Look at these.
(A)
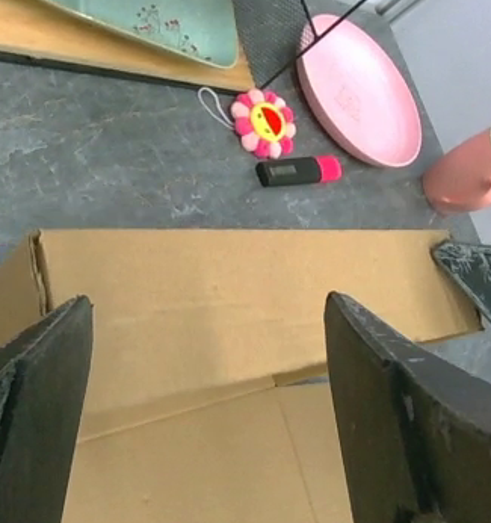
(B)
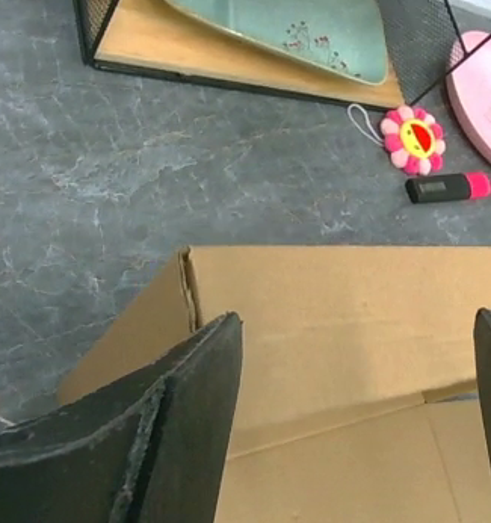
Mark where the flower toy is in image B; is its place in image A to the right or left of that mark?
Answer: Left
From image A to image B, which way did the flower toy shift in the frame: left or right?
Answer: Right
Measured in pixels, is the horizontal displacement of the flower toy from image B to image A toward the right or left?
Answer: Left
